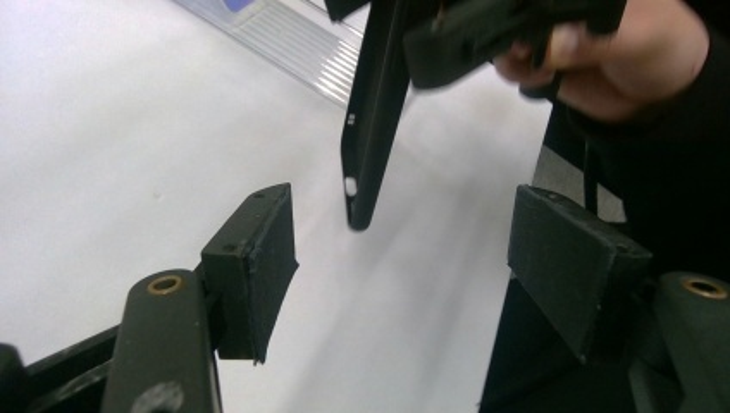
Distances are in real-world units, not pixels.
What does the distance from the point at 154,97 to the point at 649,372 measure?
1.055ft

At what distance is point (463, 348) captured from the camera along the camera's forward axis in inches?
10.17

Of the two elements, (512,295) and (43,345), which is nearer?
(43,345)

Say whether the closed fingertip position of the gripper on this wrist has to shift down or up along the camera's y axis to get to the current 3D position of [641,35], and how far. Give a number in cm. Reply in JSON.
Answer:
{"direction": "up", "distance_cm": 8.8}

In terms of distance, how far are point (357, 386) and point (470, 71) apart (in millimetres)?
182

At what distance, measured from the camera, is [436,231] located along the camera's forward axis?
0.31 m

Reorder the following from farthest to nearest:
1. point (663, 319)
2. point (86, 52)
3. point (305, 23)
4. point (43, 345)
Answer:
point (305, 23) → point (86, 52) → point (43, 345) → point (663, 319)

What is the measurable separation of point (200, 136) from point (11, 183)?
11.0 cm

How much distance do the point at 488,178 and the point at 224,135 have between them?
0.24 meters

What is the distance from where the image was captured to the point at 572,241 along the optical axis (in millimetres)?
84

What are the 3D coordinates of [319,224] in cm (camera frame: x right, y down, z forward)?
(-3.3, 1.3, 27.1)

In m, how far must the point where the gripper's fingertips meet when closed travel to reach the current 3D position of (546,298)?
0.04

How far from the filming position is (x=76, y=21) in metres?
0.29

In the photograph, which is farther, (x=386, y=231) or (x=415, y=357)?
(x=386, y=231)

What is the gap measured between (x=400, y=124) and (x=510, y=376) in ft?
0.77

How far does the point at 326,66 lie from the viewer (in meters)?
0.37

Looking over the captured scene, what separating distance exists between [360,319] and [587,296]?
18.1 cm

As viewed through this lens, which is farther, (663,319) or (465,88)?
(465,88)

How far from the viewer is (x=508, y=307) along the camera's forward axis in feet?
1.02

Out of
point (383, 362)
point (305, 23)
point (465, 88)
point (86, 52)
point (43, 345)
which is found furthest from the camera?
point (465, 88)

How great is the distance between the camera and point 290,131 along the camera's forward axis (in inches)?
12.18

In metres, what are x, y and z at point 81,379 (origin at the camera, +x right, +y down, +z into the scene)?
(-0.043, 0.026, 0.057)

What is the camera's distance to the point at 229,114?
0.30 meters

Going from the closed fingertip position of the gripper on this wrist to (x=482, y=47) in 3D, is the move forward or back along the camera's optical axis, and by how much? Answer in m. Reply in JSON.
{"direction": "forward", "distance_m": 0.019}

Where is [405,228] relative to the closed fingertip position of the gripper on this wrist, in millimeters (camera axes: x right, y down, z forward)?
(22, 15, 185)

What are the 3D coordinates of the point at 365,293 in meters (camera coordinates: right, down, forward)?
(0.000, 0.059, 0.255)

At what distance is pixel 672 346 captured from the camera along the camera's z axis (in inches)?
2.40
